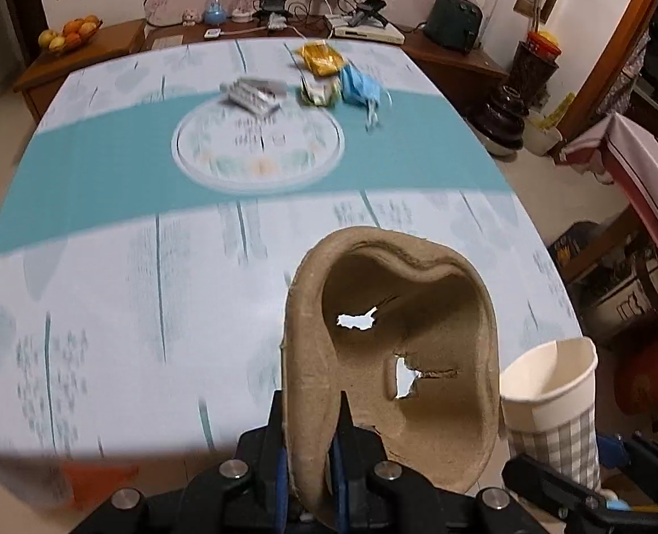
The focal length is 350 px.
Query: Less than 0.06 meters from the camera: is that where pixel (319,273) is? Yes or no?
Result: No
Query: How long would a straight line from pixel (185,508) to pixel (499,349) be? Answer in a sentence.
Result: Measured point to point, pixel (185,508) and pixel (499,349) are 0.300 meters apart.
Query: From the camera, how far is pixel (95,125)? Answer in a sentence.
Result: Pixel (95,125) appears at a camera distance of 0.371 meters.
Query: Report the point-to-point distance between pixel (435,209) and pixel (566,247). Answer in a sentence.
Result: Pixel (435,209) and pixel (566,247) are 1.135 meters apart.
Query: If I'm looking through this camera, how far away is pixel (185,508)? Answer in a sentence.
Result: Pixel (185,508) has a depth from the camera of 0.055 meters.
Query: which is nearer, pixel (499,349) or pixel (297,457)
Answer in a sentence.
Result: Weighing pixel (499,349) against pixel (297,457) for camera distance, the nearer is pixel (297,457).
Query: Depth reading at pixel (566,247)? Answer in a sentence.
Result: The distance from the camera to pixel (566,247) is 1.148 meters.
